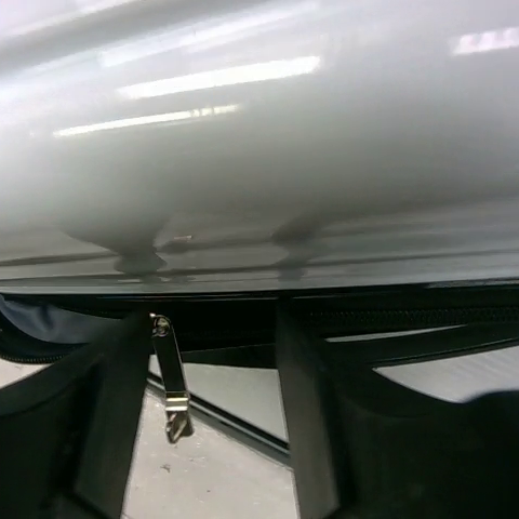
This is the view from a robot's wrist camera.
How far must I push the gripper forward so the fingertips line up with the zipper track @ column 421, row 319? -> Roughly 0.009 metres
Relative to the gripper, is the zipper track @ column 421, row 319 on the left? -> No
